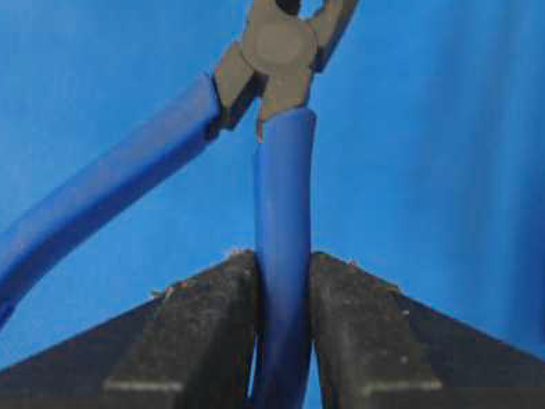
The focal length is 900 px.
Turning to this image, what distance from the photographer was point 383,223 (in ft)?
0.824

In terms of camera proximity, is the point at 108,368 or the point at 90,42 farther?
the point at 90,42

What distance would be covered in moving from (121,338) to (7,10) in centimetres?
18.9

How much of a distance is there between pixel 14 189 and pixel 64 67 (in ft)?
0.125

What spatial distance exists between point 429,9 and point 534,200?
0.062 metres

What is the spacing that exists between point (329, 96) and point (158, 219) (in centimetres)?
6.0

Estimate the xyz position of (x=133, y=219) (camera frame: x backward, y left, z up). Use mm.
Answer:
(-256, 39, -4)

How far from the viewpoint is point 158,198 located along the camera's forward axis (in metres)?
0.256

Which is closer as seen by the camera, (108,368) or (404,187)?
(108,368)

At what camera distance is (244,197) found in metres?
0.255

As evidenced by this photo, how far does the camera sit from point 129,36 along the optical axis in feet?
0.868

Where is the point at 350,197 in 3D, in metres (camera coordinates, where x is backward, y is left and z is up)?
(-0.253, -0.022, 0.002)

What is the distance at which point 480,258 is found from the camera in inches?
9.70

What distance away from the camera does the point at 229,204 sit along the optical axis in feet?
0.835

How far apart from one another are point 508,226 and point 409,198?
0.028m

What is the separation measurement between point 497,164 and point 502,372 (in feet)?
0.540

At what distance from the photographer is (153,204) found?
256mm

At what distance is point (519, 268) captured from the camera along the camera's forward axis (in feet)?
0.801

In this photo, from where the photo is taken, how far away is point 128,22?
0.265 meters

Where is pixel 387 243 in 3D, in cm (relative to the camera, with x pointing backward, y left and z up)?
(-25.0, -3.2, -1.1)

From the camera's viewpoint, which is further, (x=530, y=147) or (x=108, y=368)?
(x=530, y=147)
